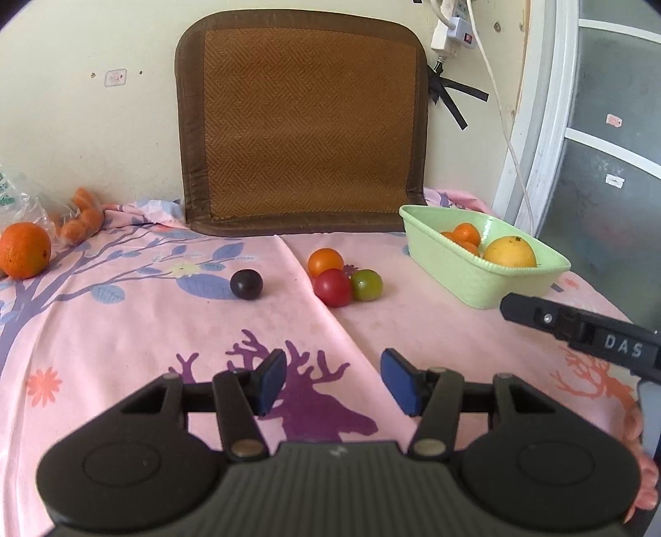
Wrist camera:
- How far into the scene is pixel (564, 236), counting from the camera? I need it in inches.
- approximately 19.6 inches
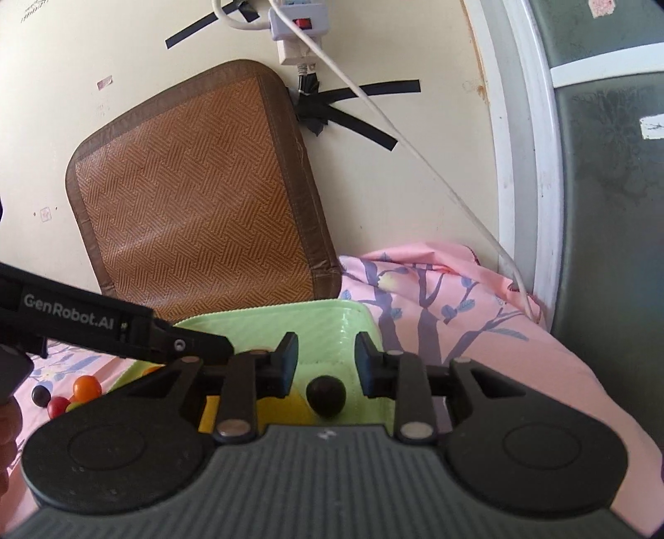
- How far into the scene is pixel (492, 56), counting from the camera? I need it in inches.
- approximately 11.6 inches
